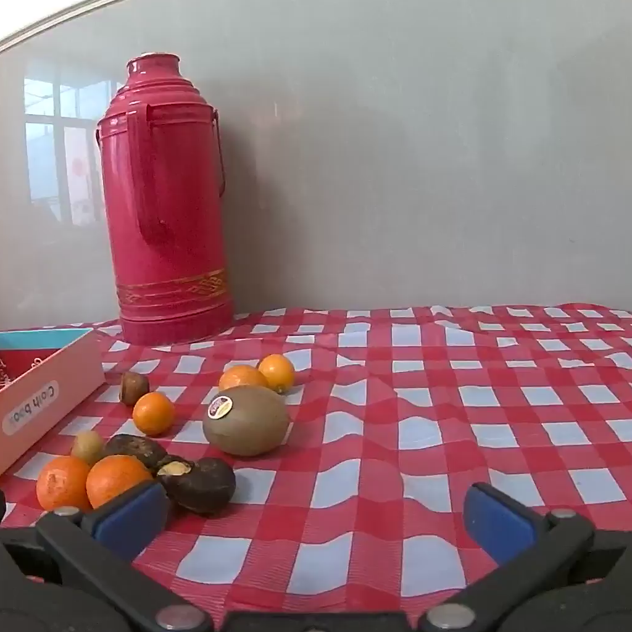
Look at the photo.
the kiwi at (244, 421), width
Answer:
roughly 6cm
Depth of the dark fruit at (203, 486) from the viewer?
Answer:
roughly 23cm
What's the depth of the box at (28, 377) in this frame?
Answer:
roughly 31cm
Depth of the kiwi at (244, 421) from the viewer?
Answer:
roughly 28cm
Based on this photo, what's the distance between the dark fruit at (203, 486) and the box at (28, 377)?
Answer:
roughly 19cm
